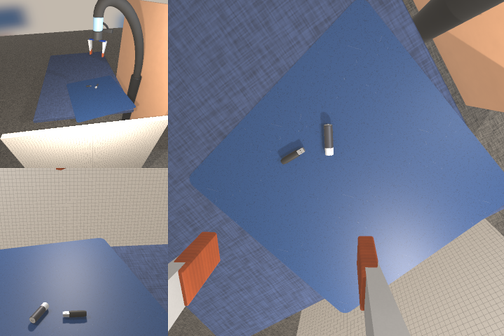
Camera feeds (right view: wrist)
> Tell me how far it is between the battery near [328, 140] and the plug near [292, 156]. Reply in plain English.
The vector from the battery near [328, 140] to the plug near [292, 156] has a length of 0.068 meters.
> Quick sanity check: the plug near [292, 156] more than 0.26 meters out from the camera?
Yes
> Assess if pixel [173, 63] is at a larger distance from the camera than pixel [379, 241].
No
